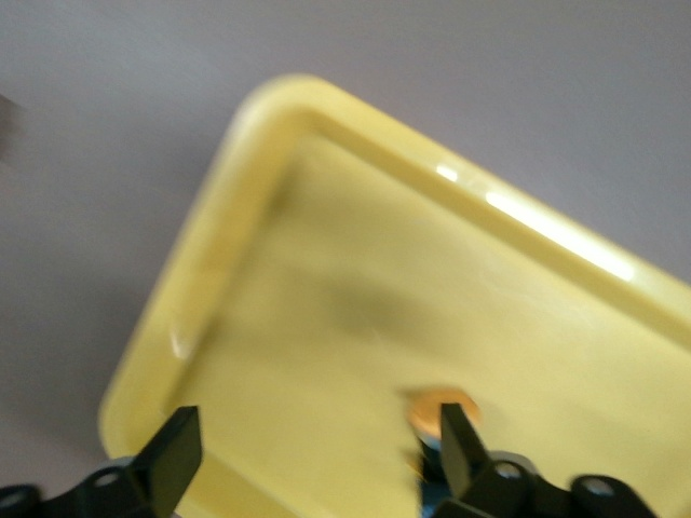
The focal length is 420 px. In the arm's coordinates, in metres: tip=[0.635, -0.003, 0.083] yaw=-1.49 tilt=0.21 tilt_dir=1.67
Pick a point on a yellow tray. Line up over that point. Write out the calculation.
Yellow tray: pixel (351, 270)
Spot straight below the gripper: (357, 346)
Gap right in the image ~ -0.002 m
Gap up in the image ~ 0.045 m
Image right, in the arm's axes = (cos(yaw), sin(yaw)) = (cos(-1.49), sin(-1.49)) = (0.081, -0.997)
Image up, in the arm's axes = (-sin(yaw), cos(yaw)) = (0.997, 0.081)
Move = gap right * image right + gap up * image up = -0.002 * (0.081, -0.997) + 0.045 * (0.997, 0.081) = (0.045, 0.006) m
Goal = tip + move = (0.635, -0.003) + (0.045, 0.006) = (0.680, 0.003) m
Distance to move = sqrt(0.045**2 + 0.006**2) = 0.045 m
Lined up before moving (within 0.02 m)? 0.045 >= 0.02, so no
